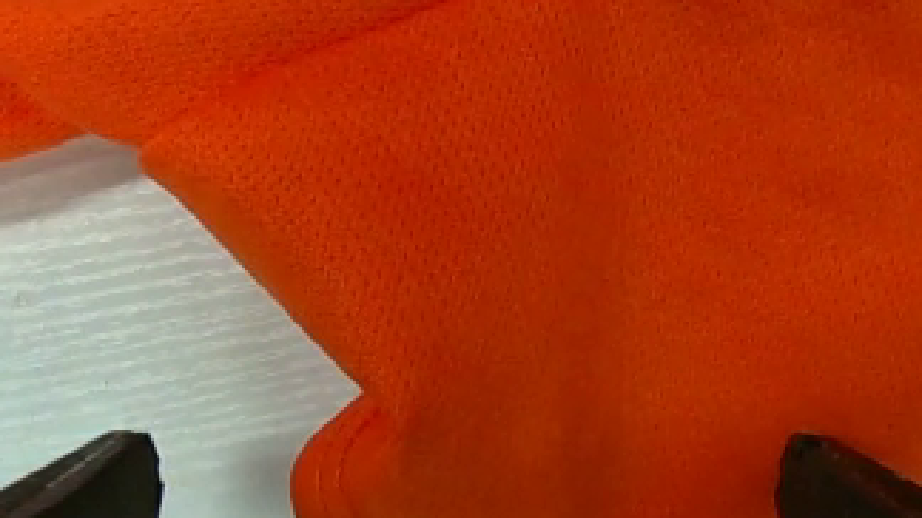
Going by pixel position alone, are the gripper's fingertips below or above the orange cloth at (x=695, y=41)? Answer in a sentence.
The gripper's fingertips appear below the orange cloth at (x=695, y=41) in the frame.
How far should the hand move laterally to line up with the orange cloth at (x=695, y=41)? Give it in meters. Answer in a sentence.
In the left-right direction, the orange cloth at (x=695, y=41) is displaced from the claw by 0.030 m right.
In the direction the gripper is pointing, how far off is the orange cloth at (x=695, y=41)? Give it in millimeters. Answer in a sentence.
Only counting the approach direction, the orange cloth at (x=695, y=41) is forward of the fingertip plane by 40 mm.
